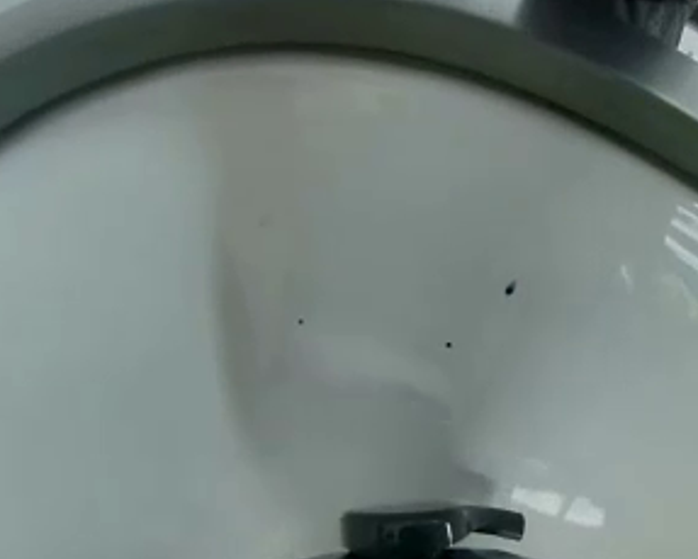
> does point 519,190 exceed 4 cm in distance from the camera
yes
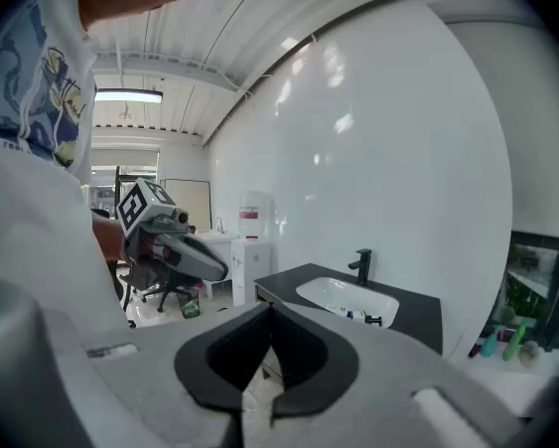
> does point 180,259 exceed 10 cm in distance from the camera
yes
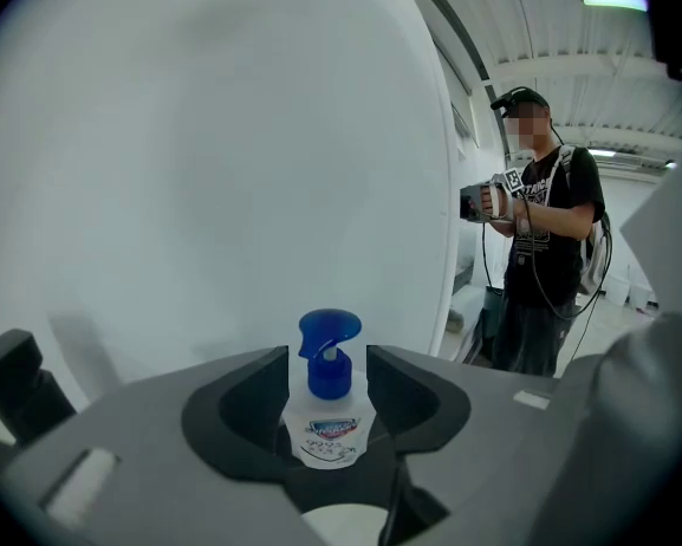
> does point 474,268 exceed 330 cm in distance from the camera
no
